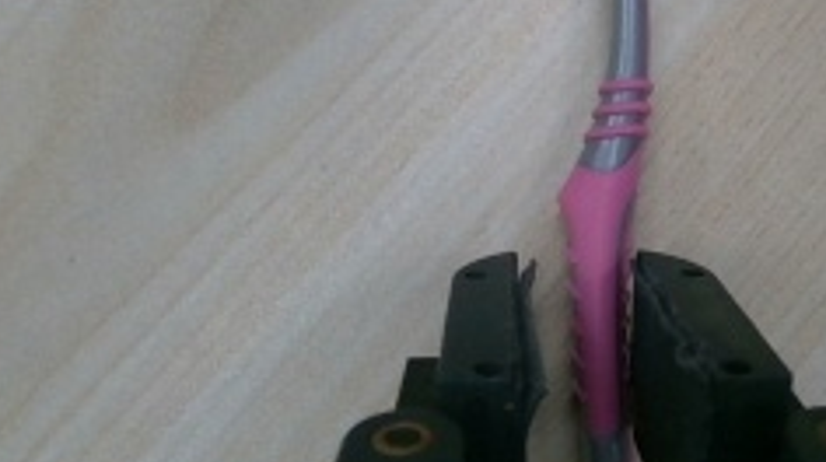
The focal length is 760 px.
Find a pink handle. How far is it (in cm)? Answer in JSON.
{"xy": [596, 194], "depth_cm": 9.4}
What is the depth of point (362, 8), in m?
0.12
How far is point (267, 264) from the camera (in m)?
0.12
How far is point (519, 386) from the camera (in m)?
0.07
